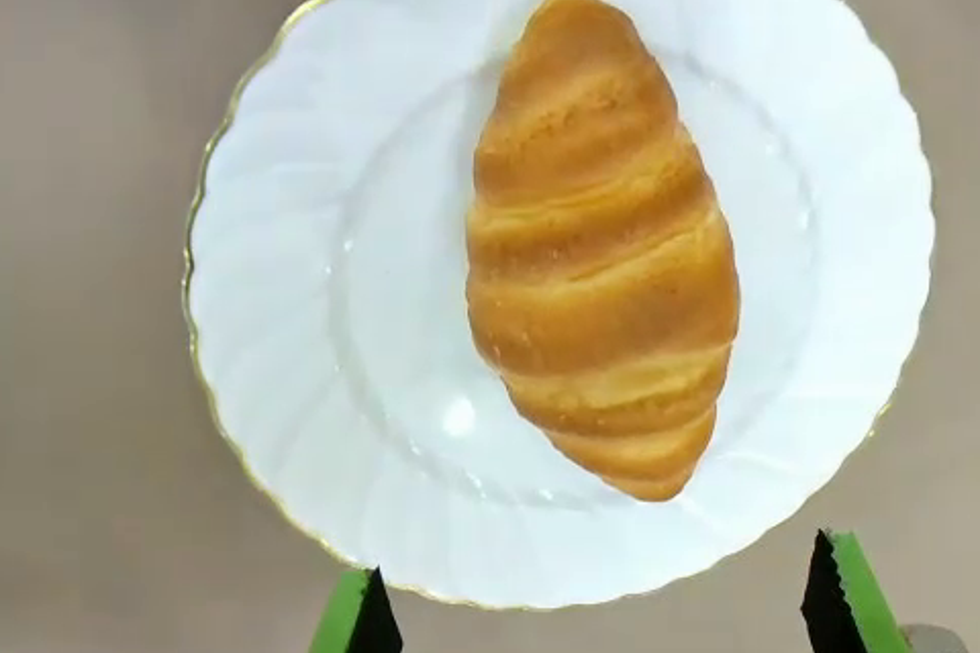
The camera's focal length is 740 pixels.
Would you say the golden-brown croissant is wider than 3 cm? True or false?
True.
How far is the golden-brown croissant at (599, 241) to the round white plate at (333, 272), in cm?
About 7 cm.
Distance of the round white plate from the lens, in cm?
About 19 cm.
